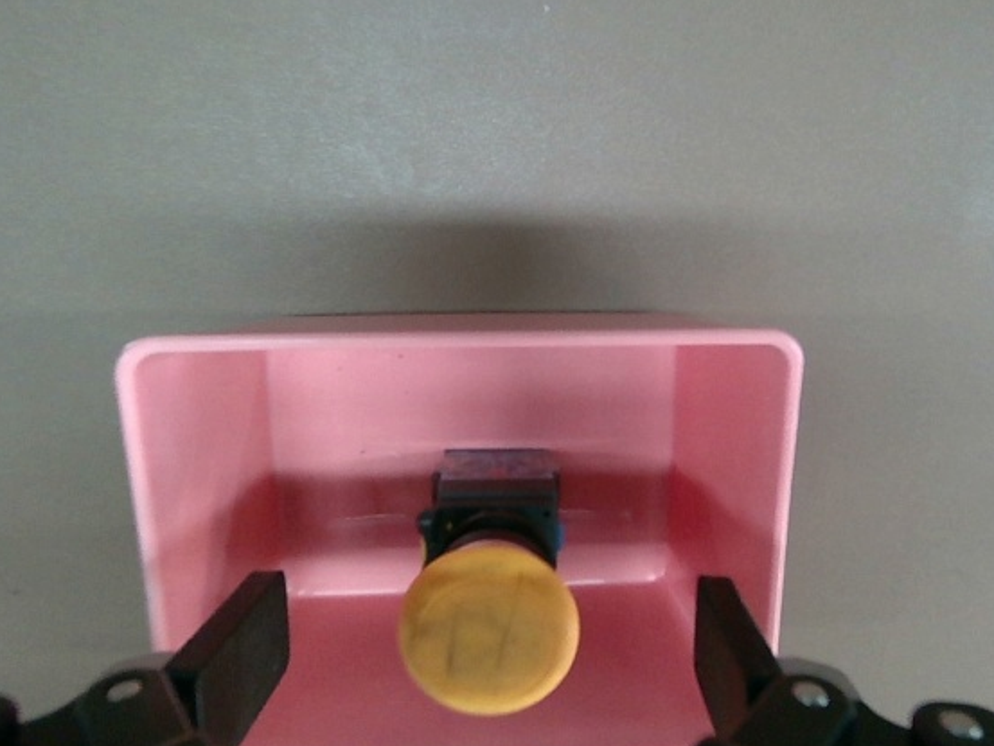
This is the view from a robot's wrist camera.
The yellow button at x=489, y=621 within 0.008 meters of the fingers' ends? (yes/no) no
